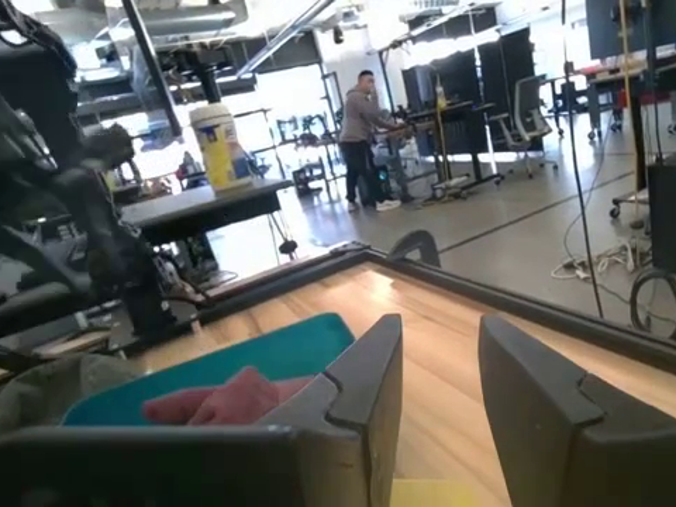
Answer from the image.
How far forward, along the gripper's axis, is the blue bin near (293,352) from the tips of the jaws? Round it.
around 0.32 metres
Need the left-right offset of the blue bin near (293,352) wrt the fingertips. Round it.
left by 0.13 metres
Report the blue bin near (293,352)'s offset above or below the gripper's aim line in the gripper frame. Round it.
down by 0.21 metres
